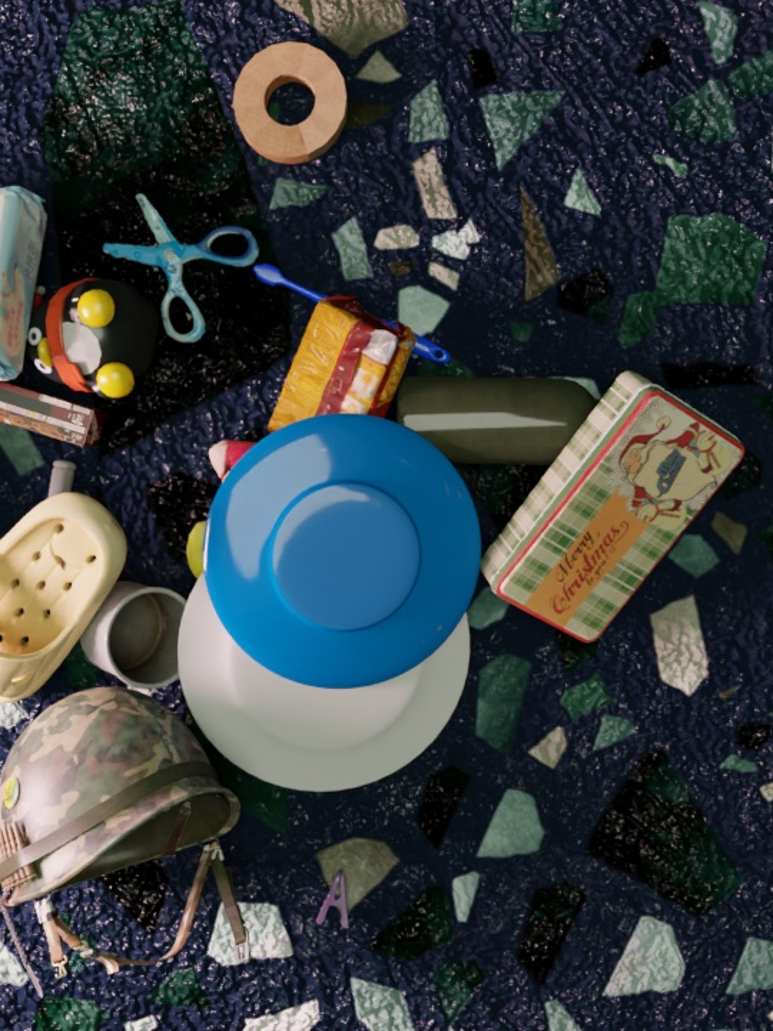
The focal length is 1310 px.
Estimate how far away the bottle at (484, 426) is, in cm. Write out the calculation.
Opposite edges: (394, 406), (595, 406)
Real size ~ 16.3 cm
Size in pixels = 595 - 394 = 201 px
Distance from the camera = focal length * real size / size in pixels = 1310 * 16.3 / 201 = 106.2 cm
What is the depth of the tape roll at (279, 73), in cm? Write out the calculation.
Opposite edges: (289, 41), (289, 165)
Real size ~ 10.3 cm
Size in pixels = 165 - 41 = 124 px
Distance from the camera = focal length * real size / size in pixels = 1310 * 10.3 / 124 = 108.8 cm
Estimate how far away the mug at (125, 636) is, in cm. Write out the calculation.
Opposite edges: (131, 581), (131, 689)
Real size ~ 9.1 cm
Size in pixels = 689 - 581 = 108 px
Distance from the camera = focal length * real size / size in pixels = 1310 * 9.1 / 108 = 110.4 cm
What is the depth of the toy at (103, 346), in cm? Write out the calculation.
Opposite edges: (30, 333), (159, 333)
Real size ~ 10.8 cm
Size in pixels = 159 - 30 = 129 px
Distance from the camera = focal length * real size / size in pixels = 1310 * 10.8 / 129 = 109.7 cm
